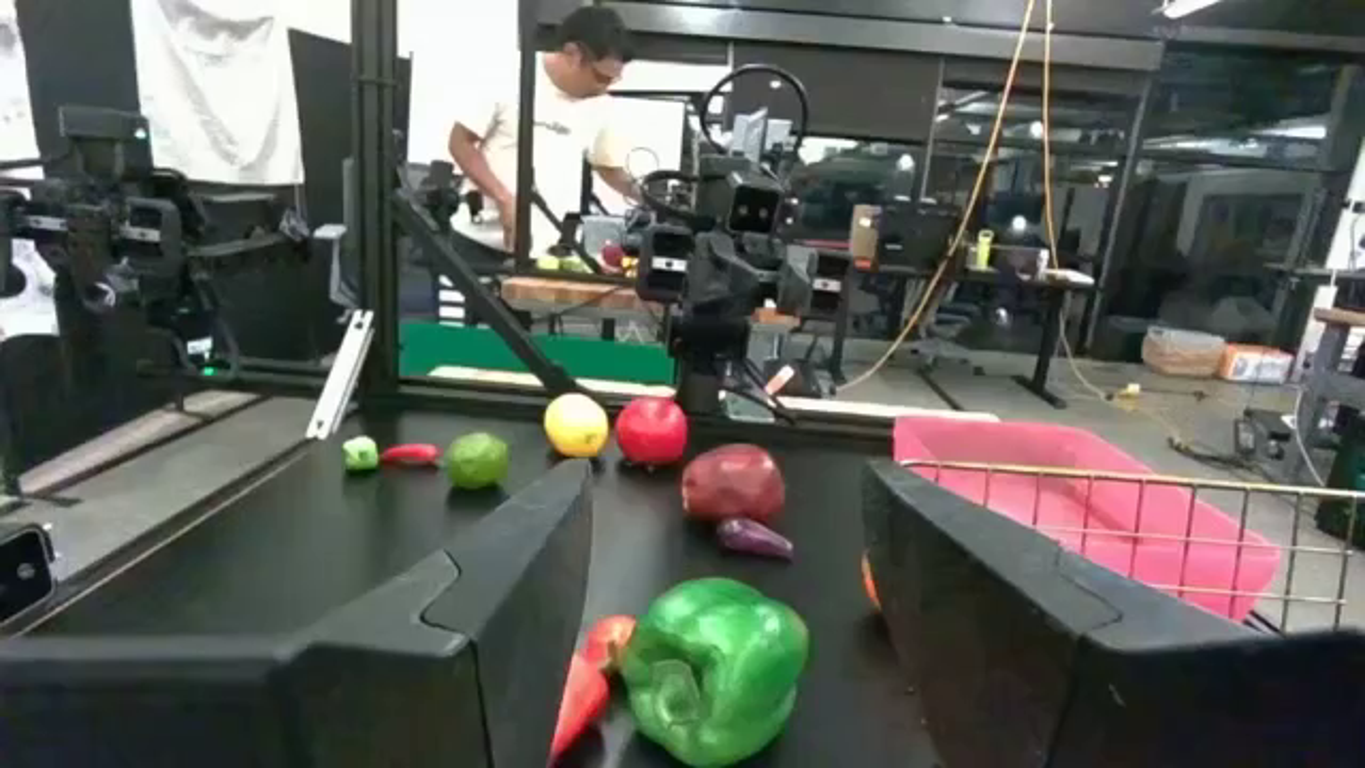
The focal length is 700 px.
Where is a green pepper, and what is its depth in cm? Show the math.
Position in the image: (713, 660)
Endpoints: (634, 634), (789, 711)
Span in pixels = √((789 − 634)² + (711 − 634)²) = 173 px
True span ≈ 7.7 cm
Distance from the camera = focal length × true span ÷ span in pixels = 700 × 7.7 ÷ 173 = 31.2 cm
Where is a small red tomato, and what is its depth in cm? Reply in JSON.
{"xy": [608, 636], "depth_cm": 36.1}
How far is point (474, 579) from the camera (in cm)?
6.8
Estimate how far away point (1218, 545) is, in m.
0.461
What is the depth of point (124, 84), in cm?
253.5
